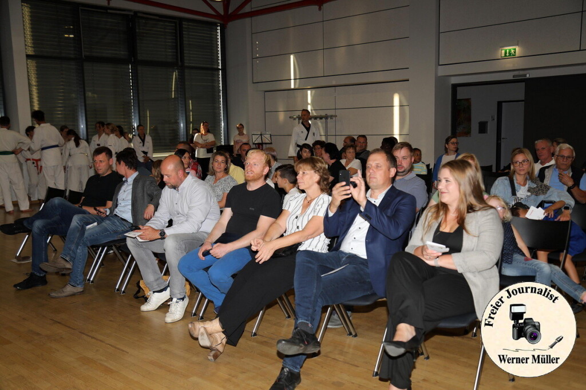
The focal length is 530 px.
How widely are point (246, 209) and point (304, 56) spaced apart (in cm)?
969

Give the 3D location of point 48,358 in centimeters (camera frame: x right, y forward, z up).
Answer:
(-163, 351, -109)

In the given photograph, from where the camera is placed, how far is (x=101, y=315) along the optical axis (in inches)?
171

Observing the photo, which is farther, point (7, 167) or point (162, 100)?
point (162, 100)

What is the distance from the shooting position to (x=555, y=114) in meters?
9.61

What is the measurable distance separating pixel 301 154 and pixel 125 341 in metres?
4.45

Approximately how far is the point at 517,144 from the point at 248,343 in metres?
10.9

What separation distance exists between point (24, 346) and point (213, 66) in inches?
468

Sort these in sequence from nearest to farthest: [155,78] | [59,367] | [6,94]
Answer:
[59,367]
[6,94]
[155,78]

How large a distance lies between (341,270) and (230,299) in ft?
2.43

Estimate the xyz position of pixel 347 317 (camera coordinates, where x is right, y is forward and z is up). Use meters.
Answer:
(0.38, 3.68, -0.86)

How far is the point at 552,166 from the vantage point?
518 centimetres

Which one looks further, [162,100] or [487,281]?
[162,100]

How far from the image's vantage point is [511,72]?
32.6ft

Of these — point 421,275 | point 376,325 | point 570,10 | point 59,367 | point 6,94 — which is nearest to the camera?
point 421,275

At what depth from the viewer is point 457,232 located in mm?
2934

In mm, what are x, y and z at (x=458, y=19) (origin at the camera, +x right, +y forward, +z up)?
(3196, 10172, 3406)

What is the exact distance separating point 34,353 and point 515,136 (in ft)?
39.0

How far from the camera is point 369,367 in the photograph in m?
3.28

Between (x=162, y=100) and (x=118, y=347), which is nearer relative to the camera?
(x=118, y=347)

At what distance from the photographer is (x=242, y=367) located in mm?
3324

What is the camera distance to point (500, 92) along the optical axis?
12.6 m

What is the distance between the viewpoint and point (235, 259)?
147 inches
